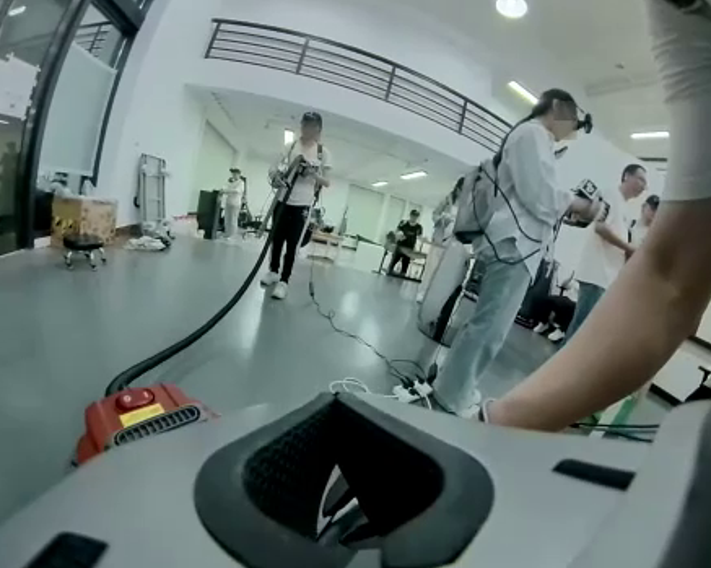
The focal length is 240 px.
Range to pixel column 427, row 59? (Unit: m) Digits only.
3.52
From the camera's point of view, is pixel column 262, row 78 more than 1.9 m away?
yes
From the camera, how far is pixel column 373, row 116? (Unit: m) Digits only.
3.51
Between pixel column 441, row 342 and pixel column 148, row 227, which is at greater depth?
pixel column 148, row 227
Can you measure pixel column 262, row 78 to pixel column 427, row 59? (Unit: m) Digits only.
2.99
